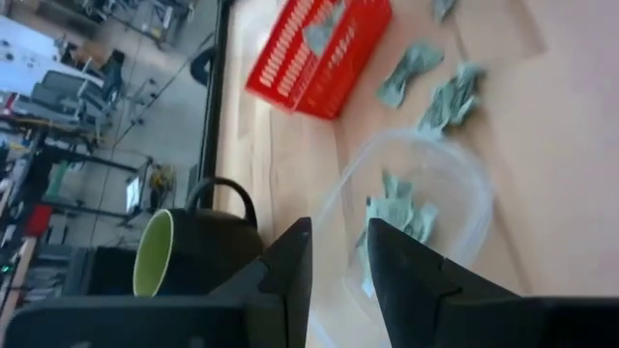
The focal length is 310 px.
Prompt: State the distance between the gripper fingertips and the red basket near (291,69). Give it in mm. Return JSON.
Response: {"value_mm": 297}

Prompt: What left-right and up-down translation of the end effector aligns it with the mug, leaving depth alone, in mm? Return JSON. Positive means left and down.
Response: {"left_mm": 107, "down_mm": 91}

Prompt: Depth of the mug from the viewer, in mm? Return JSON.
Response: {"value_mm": 270}

